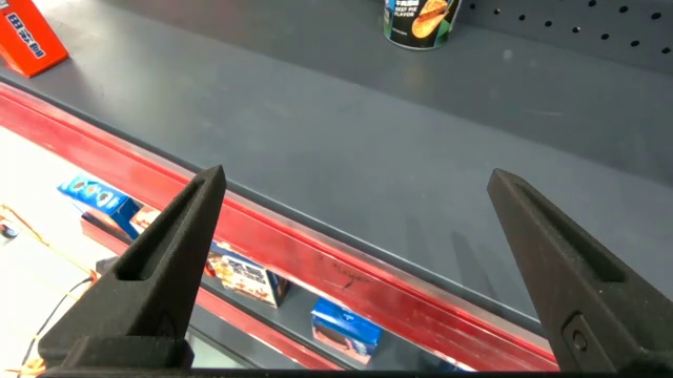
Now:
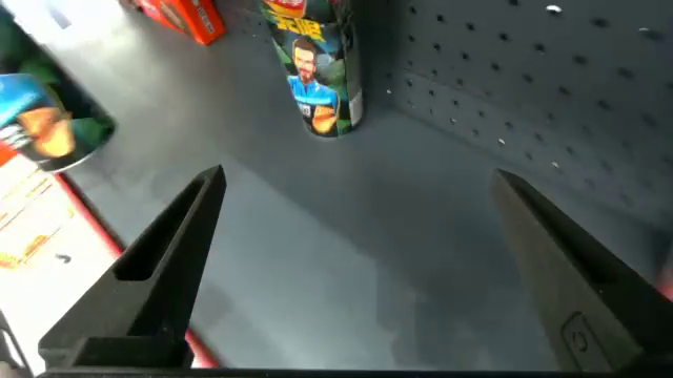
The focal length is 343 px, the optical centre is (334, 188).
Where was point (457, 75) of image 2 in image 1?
out of view
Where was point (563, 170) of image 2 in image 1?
[586, 35]
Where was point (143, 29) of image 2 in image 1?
out of view
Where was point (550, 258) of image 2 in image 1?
on the gripper
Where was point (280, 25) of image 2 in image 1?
out of view
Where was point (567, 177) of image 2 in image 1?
[590, 42]
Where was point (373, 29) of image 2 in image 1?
out of view
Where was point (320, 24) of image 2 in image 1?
out of view
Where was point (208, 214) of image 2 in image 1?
on the gripper
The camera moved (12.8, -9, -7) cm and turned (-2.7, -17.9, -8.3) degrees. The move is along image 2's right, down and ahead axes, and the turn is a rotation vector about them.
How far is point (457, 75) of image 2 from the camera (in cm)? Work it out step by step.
Same point in image 1: out of view, so can't triangulate
Depth by eye ~ 28.0 cm
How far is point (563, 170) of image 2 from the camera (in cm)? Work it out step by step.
Same point in image 1: (586, 35)
Lens distortion: small
Without the rotation = (586, 35) rotated by (2.7, 17.9, 8.3) degrees = (856, 13)
Parallax in x = 856 - 563 = 293 px
Pixels from centre = 856 - 334 = 522 px
Depth = (focal length * move right - pixels from centre * move ahead) / parallax = (343 * 12.8 - 522 * (-7)) / 293 = (4390.4 - (-3654)) / 293 = 8044.4 / 293 = 27.5 cm
